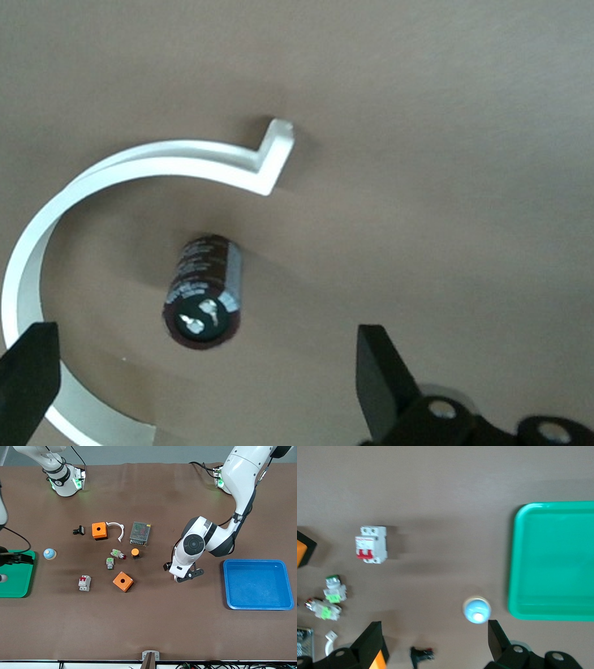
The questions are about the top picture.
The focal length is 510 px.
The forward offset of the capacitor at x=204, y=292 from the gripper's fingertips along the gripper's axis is 2.2 cm.
